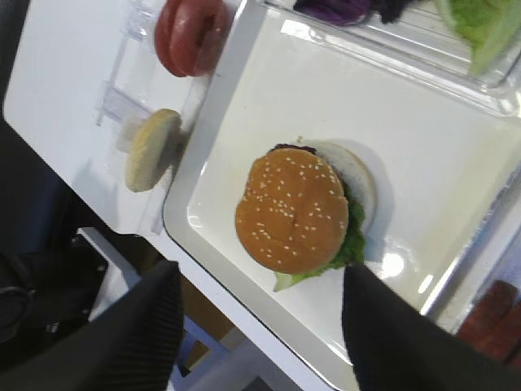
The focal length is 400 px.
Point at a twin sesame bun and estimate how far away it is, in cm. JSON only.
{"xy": [291, 215], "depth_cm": 26.1}
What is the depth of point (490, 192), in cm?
25.1
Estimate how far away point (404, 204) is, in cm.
28.5
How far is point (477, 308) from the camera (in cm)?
20.9
